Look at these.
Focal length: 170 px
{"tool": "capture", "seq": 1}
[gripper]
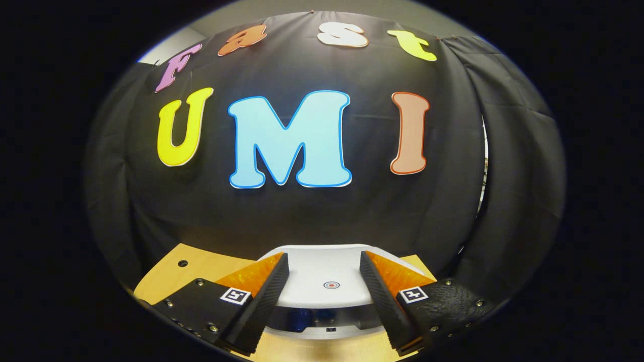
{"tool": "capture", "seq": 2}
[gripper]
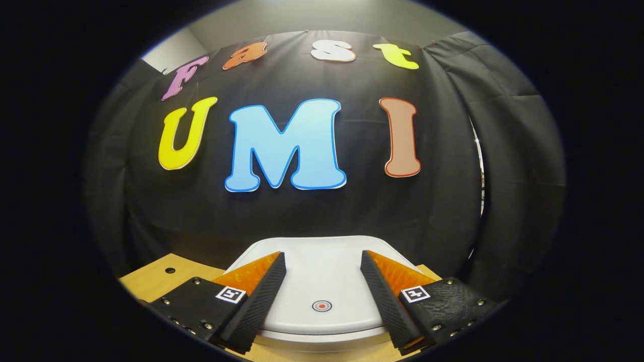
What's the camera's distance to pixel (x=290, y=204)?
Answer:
~42.7 cm
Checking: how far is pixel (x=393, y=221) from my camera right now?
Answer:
~48.2 cm
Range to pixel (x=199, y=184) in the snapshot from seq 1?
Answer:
~42.4 cm
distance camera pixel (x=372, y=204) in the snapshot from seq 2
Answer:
~46.0 cm
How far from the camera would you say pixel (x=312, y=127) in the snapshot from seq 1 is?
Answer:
~38.5 cm
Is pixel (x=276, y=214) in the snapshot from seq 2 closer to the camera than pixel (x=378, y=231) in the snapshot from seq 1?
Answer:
Yes
